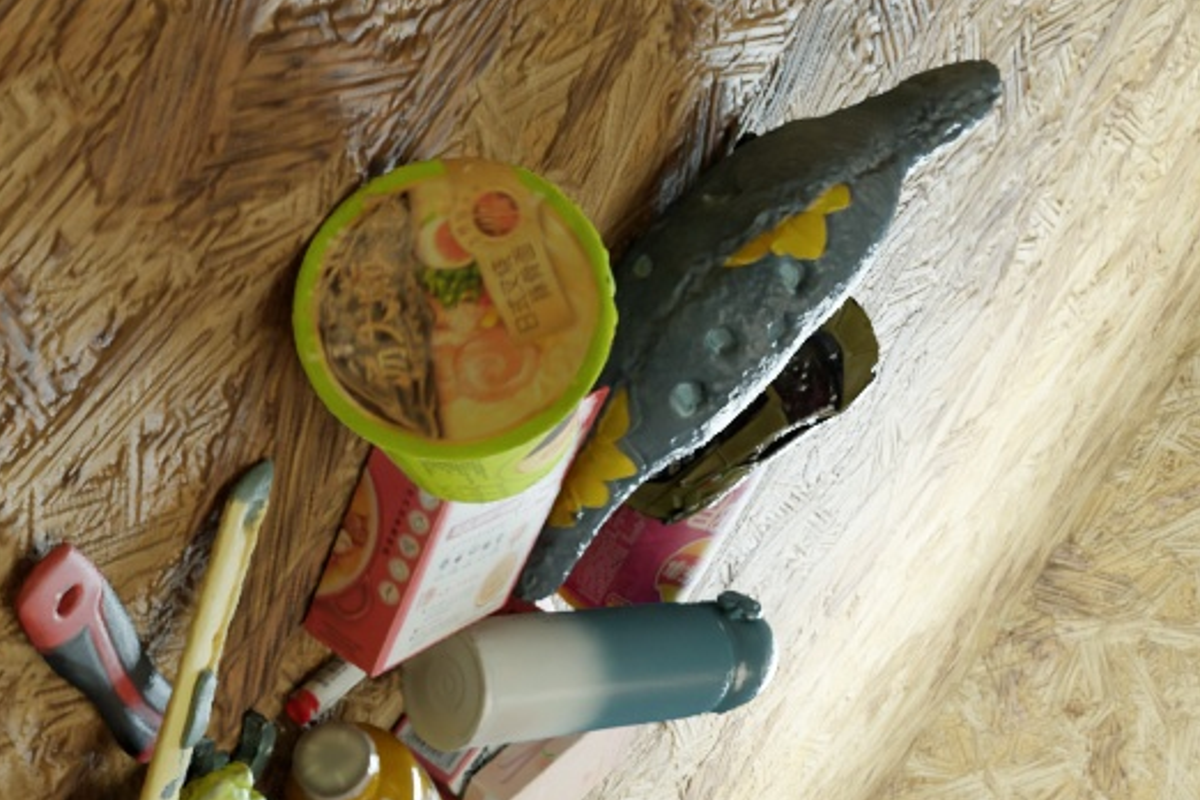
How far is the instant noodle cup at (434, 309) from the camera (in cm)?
78.2
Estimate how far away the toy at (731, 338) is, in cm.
100.0
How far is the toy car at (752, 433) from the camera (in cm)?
108.4
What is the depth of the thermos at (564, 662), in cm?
106.9
